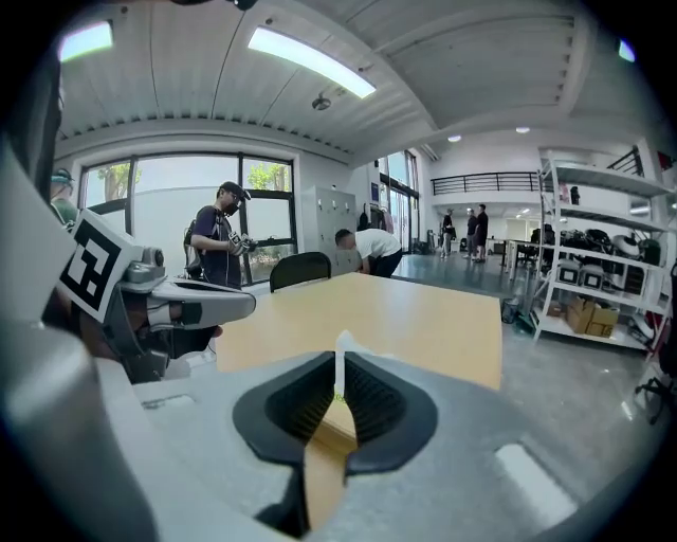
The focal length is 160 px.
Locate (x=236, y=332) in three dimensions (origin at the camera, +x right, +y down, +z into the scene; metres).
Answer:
(-0.357, 0.206, 0.470)

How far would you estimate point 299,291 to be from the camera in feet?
2.885

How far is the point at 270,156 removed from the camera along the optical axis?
2.155 meters

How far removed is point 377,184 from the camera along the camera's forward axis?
3689 millimetres

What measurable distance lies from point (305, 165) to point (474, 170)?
16.623 ft

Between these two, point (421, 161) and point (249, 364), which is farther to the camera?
point (421, 161)

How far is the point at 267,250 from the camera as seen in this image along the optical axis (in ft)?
8.261

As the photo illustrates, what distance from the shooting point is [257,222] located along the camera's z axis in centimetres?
231.7

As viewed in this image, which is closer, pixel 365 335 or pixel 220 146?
pixel 365 335

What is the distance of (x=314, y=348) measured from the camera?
1.349 feet

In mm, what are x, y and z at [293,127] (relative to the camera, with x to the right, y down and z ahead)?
(-712, -2181, 1861)

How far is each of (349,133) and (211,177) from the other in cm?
225.5

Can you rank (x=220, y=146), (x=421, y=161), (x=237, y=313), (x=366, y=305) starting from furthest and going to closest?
1. (x=421, y=161)
2. (x=220, y=146)
3. (x=366, y=305)
4. (x=237, y=313)

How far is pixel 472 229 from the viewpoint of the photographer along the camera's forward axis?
12.733 feet

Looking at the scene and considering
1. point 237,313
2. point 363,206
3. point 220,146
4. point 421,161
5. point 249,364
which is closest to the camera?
point 237,313

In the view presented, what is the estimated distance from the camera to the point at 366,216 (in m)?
3.232

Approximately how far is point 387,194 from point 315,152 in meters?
2.643

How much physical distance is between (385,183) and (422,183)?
5.338ft

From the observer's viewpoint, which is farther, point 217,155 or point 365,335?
point 217,155

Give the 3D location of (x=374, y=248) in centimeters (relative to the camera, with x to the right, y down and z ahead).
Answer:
(40.1, -28.7, 184.3)

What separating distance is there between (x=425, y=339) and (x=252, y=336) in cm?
53.4

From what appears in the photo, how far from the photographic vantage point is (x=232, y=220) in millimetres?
2050

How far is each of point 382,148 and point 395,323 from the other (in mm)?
3048
